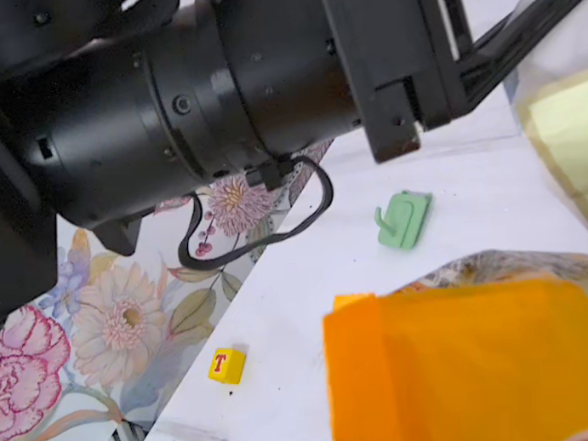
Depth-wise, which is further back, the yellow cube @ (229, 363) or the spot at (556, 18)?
It would be the yellow cube @ (229, 363).
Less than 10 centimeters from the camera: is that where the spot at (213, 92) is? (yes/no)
No
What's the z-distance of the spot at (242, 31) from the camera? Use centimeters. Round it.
Around 17 centimeters.
